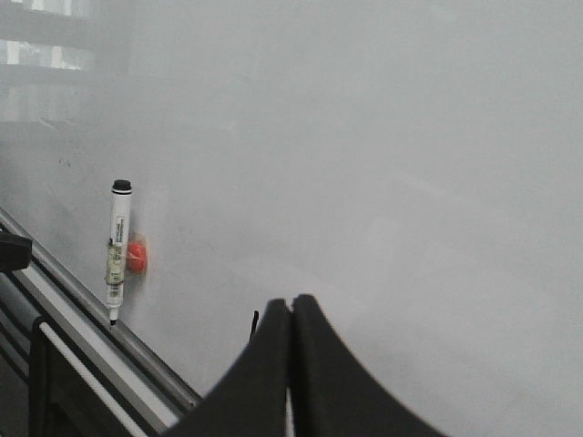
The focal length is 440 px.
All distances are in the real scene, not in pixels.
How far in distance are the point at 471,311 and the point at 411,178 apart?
72 millimetres

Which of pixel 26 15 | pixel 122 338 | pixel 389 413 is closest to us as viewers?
pixel 389 413

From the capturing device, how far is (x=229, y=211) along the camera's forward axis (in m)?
0.316

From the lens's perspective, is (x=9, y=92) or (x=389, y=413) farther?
(x=9, y=92)

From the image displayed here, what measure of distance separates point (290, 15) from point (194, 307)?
8.96 inches

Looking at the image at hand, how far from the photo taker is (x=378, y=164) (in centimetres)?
23.9

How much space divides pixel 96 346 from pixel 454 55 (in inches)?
17.41

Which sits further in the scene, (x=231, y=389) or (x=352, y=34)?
(x=352, y=34)

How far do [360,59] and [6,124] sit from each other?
0.477m

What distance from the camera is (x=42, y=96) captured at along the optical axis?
46.9cm

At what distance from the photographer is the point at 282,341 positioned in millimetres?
88

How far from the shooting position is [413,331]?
0.241m

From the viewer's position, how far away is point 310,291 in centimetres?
28.1

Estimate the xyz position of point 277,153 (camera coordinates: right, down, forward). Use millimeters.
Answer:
(-11, -35, 281)

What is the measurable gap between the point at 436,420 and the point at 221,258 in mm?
174

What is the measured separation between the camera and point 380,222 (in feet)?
0.799

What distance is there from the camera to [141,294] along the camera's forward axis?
40.3cm

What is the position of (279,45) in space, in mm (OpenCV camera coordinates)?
(-10, -98, 268)

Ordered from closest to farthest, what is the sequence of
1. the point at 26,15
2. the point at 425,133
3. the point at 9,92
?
the point at 425,133, the point at 26,15, the point at 9,92

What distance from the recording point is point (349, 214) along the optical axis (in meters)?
0.255

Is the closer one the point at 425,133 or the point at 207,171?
the point at 425,133

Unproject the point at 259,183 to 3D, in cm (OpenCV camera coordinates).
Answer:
(-2.4, -1.7, 29.4)

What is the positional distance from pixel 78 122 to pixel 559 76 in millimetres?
399
